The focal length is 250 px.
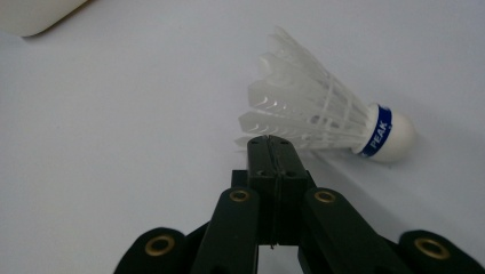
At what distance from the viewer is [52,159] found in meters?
0.181

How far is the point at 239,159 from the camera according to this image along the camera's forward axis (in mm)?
147

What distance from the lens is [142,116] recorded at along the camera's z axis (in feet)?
0.590

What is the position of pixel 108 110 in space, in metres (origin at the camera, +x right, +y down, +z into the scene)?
(-0.103, -0.020, 0.190)

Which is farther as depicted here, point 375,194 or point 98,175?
point 98,175

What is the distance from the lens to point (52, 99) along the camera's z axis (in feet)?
0.689

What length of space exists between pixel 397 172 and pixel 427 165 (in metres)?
0.014

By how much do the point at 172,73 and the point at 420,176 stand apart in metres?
0.172

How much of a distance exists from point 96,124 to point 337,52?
18.1 cm

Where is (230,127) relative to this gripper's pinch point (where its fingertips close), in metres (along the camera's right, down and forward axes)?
(-0.016, -0.013, 0.046)

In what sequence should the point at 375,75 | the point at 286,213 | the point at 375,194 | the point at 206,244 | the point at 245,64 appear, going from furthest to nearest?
the point at 245,64
the point at 375,75
the point at 375,194
the point at 286,213
the point at 206,244

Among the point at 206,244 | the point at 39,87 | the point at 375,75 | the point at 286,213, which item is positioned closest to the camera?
the point at 206,244

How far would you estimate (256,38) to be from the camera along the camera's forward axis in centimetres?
18.8

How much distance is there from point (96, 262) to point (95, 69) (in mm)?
157

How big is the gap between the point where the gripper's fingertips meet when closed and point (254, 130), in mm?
34

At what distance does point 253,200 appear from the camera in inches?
2.79

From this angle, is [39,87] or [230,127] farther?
[39,87]

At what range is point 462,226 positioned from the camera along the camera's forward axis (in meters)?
0.109

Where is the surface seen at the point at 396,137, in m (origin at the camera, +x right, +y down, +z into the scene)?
(0.072, 0.000, 0.116)

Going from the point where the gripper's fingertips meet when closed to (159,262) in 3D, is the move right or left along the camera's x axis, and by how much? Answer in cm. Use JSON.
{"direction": "left", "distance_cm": 2.7}

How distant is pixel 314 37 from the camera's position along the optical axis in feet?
0.578

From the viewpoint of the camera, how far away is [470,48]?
5.74 inches

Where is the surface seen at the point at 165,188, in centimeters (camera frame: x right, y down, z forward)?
(-4.6, 3.2, 15.0)

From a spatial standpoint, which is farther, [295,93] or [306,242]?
[295,93]

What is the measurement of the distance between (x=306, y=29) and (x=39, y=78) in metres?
0.239

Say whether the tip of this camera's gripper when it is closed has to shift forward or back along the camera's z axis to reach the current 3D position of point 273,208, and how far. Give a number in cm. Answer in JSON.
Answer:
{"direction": "back", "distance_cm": 3.3}

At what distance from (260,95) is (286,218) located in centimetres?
7.6
